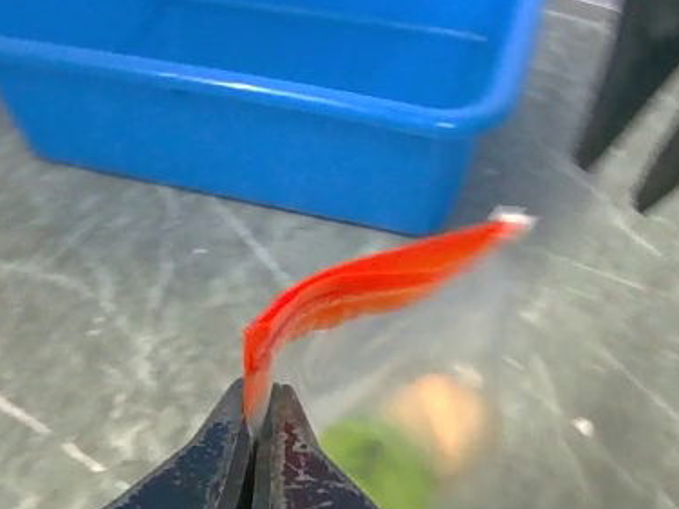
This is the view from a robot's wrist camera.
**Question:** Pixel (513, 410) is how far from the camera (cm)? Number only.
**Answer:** 45.5

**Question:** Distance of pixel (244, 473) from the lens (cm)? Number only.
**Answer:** 9.9

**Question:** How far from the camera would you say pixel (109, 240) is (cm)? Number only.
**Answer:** 54.9

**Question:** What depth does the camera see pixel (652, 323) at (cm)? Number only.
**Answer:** 49.6

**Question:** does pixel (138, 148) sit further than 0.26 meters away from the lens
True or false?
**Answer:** True

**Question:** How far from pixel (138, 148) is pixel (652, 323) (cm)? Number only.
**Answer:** 36.4

